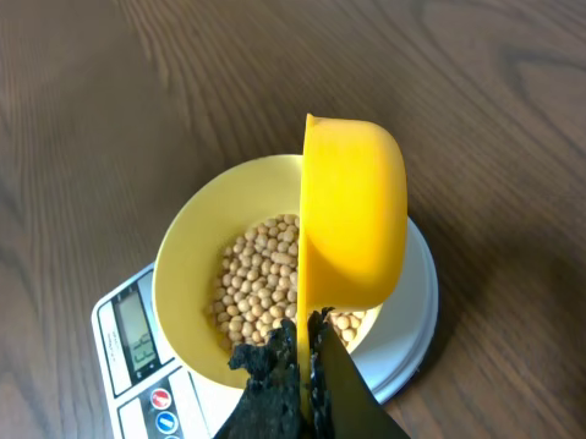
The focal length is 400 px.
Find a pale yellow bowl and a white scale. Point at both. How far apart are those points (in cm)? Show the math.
Pale yellow bowl: pixel (187, 261), depth ≈ 22.0 cm
White scale: pixel (420, 306), depth ≈ 20.4 cm
Gap in the image plane ≈ 12.5 cm
Depth gap = 22.0 − 20.4 = 1.6 cm
Total distance = √(gap in the image plane² + depth gap²) = √(12.5² + 1.6²) = 12.6 cm
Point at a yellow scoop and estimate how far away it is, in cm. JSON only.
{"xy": [355, 207], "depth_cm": 10.1}
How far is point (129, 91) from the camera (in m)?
0.43
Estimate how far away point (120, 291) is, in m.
0.28
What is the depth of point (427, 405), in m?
0.21
